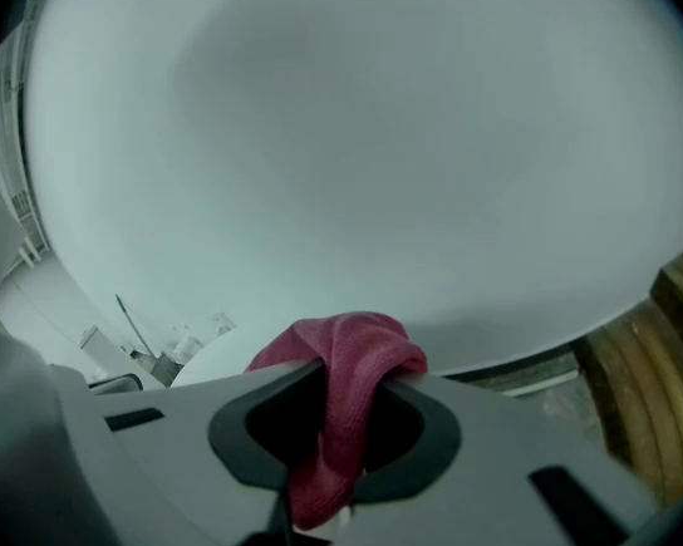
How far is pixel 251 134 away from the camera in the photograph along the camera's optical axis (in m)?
0.187

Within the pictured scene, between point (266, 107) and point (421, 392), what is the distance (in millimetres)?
283

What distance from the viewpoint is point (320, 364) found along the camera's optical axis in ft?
0.308

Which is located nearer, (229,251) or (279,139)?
(279,139)

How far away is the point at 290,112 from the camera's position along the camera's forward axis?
0.549ft

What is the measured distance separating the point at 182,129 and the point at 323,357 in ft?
1.149

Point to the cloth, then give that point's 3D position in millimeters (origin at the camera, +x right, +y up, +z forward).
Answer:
(343, 390), at (1, -59, 86)

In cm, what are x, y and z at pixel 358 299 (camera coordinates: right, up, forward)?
(2.9, -4.5, 31.9)

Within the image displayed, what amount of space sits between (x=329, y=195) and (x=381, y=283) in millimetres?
151

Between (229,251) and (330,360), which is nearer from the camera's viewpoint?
(330,360)

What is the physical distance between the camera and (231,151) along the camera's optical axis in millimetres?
202

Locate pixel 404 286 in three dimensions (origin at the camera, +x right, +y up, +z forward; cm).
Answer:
(9.8, -2.2, 28.6)

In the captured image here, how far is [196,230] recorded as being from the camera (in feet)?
0.968

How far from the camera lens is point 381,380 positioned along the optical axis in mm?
82

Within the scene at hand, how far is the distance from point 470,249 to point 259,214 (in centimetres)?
29.9

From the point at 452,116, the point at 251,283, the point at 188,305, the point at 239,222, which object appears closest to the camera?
the point at 452,116

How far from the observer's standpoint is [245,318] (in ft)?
1.406

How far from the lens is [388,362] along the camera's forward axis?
84mm
